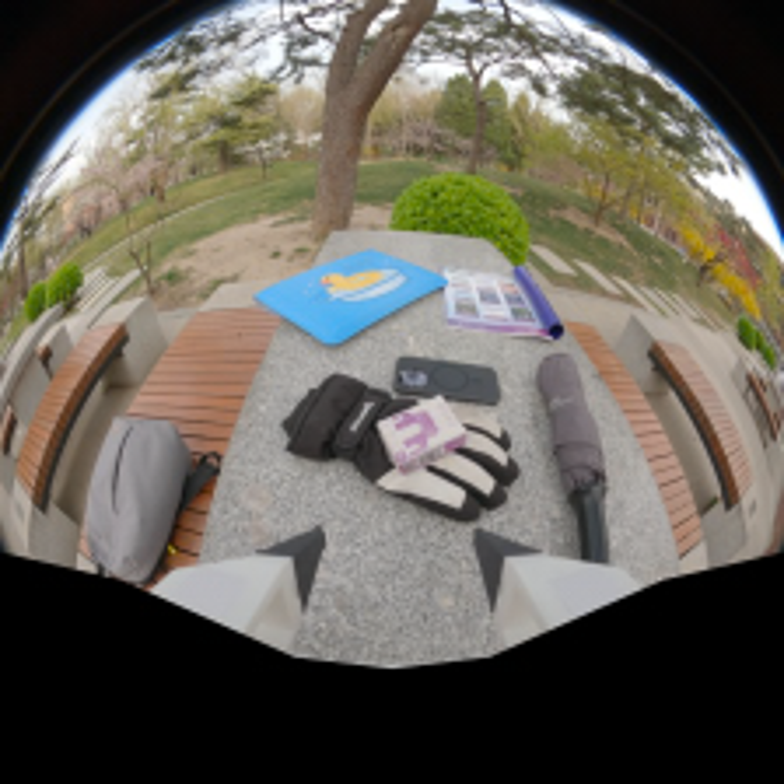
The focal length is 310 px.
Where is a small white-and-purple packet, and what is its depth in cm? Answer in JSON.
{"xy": [418, 432], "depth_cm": 29.2}
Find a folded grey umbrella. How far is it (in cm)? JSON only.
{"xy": [572, 442], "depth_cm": 29.9}
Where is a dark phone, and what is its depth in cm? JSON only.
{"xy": [446, 379], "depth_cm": 41.6}
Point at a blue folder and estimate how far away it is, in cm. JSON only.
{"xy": [351, 292], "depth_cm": 55.0}
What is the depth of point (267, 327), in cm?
111.0
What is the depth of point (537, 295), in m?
0.581
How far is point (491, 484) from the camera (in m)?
0.282
